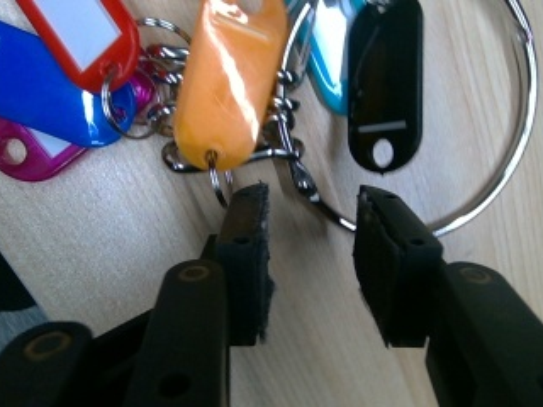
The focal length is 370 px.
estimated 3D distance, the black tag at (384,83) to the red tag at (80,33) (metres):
0.079
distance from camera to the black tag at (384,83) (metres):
0.100
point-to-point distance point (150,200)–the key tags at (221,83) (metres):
0.040
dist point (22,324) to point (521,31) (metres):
0.861
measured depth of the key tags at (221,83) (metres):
0.092
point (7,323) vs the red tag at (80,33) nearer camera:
red tag at (80,33)
